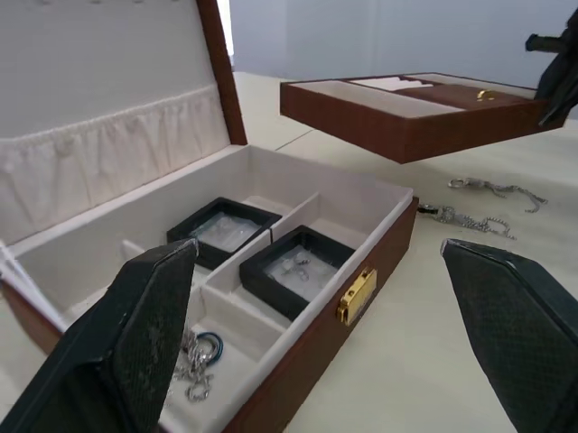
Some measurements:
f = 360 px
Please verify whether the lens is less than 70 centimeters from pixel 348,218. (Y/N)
Y
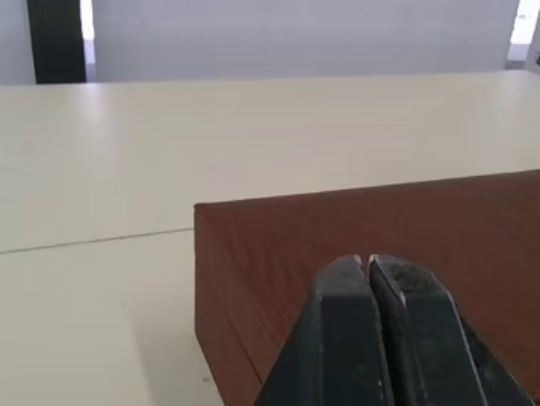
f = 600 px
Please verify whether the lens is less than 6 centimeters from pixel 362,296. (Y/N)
N
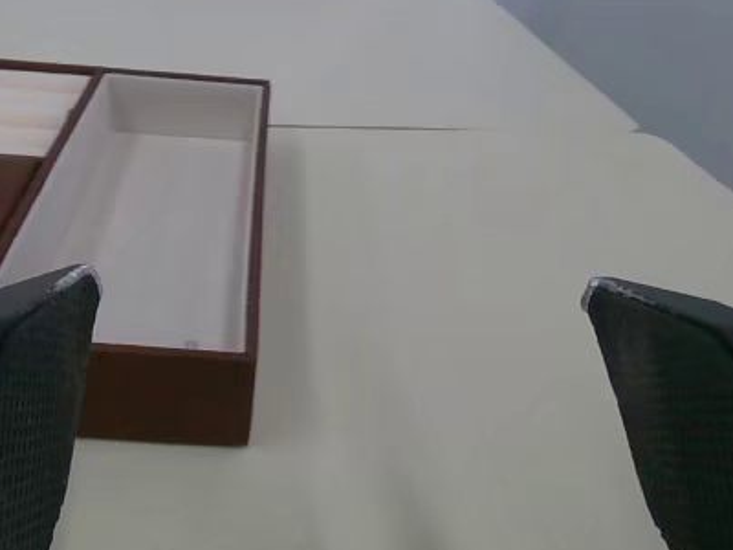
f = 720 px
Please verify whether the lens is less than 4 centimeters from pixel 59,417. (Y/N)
N
